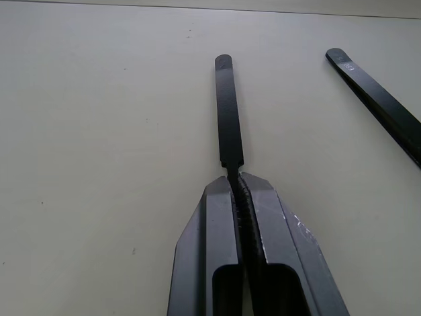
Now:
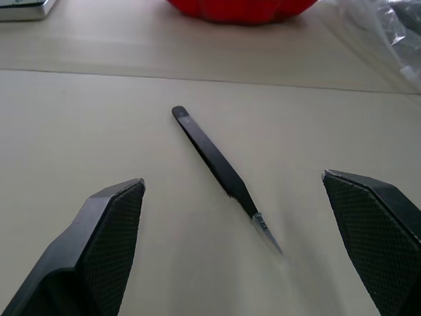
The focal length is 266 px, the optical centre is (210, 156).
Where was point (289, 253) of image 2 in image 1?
out of view
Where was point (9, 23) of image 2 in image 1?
out of view
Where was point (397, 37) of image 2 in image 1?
out of view
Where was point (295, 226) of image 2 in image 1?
out of view
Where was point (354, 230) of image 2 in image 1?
on the gripper
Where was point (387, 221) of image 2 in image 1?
on the gripper
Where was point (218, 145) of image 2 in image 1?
[399, 102]
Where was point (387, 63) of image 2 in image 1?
out of view
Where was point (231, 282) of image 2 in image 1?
out of view
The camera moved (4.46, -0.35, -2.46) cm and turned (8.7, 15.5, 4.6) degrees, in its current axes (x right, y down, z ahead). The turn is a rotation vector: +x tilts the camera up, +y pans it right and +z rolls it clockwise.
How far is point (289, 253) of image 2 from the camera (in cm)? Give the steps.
Match in image 1: out of view, so can't triangulate
Depth ≈ 12.1 cm
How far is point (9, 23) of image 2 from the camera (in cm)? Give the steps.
Match in image 1: out of view, so can't triangulate
Depth ≈ 27.0 cm
